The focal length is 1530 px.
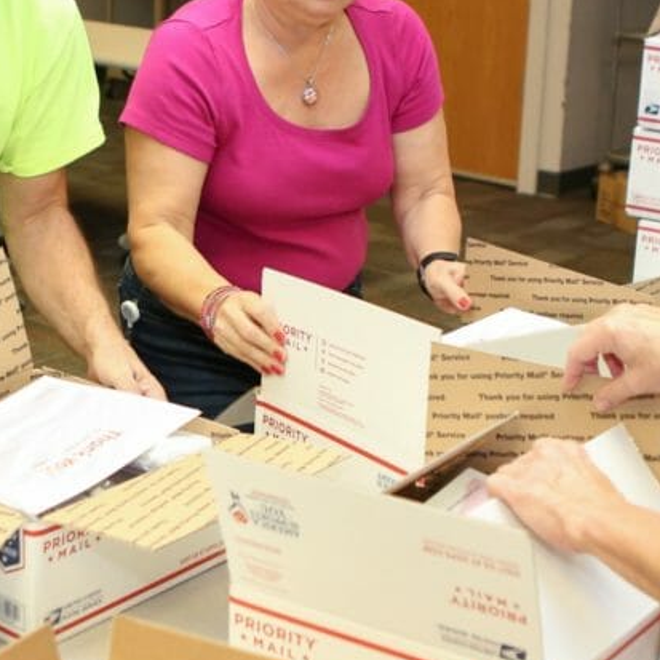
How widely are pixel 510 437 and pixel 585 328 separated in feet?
0.40

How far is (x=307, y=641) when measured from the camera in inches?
46.9

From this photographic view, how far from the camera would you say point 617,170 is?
6.37 meters

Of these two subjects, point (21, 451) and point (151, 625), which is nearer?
point (151, 625)

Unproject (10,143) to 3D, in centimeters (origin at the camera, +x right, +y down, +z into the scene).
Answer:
(-38, -22, 184)

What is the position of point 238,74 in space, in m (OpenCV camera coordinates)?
(-0.12, -0.34, 2.01)

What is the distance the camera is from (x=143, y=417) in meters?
1.58

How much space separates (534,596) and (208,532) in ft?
1.95

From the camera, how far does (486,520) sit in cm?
114

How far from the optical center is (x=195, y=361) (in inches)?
84.9

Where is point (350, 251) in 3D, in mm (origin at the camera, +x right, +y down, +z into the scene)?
(30, -111, 2172)

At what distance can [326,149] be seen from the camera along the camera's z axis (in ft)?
6.79

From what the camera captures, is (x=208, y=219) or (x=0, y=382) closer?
(x=0, y=382)

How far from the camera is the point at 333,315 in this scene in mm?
1583

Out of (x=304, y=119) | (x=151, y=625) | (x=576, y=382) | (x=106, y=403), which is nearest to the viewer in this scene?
(x=151, y=625)

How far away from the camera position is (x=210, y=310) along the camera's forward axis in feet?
6.00

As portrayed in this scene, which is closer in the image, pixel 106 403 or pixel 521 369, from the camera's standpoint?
pixel 521 369

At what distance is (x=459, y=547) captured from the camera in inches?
41.8

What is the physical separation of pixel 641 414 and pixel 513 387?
0.12 meters

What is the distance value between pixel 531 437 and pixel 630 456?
0.32ft

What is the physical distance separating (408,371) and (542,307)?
9.5 inches

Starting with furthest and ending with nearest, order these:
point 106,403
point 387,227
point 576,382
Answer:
point 387,227, point 106,403, point 576,382

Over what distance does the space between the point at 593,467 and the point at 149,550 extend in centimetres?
48
